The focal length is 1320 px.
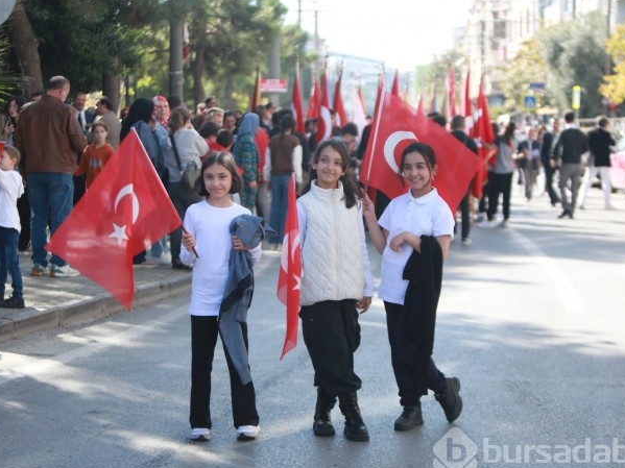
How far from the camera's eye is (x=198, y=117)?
738 inches

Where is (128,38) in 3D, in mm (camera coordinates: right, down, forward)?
(-2731, -2917, 19663)

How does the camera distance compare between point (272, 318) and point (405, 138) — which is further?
point (272, 318)

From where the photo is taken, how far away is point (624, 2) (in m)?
59.6

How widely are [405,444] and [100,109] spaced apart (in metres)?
10.1

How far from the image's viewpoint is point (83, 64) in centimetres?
1989

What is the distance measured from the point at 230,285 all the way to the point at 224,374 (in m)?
2.08

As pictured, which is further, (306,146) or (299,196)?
(306,146)

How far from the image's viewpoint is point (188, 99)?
38020 mm

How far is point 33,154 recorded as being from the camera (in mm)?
12808

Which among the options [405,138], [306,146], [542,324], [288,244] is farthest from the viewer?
[306,146]

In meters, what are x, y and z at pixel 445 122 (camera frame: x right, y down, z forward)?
(1.73, -1.46, 17.23)

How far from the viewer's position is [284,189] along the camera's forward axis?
18.6 metres

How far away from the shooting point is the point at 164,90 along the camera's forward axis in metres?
37.6

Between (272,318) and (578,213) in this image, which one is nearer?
(272,318)

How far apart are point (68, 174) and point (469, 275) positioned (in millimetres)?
4750

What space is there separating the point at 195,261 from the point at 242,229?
30 centimetres

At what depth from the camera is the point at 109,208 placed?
7.91 meters

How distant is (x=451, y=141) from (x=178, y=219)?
1.68 m

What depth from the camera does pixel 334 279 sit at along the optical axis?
686cm

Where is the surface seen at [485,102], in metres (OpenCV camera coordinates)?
(3.26, -2.48, 24.82)

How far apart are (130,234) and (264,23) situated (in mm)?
26130

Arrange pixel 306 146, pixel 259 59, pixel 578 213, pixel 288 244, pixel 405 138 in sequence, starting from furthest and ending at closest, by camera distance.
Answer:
pixel 259 59
pixel 578 213
pixel 306 146
pixel 405 138
pixel 288 244
